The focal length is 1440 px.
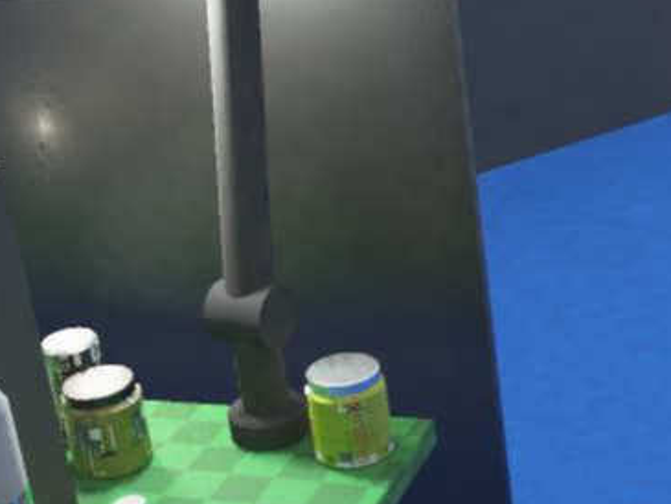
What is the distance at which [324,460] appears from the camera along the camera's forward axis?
152.1 centimetres

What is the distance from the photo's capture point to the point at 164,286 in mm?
1897

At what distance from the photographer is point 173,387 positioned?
1.956 meters

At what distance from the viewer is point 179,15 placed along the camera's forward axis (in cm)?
173.5

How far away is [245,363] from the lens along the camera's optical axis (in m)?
1.560

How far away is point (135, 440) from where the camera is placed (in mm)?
1557

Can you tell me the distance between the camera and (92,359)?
162.2cm

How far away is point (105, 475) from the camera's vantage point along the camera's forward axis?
155.4cm

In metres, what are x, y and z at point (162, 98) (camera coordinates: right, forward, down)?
(-0.215, 1.788, -0.191)
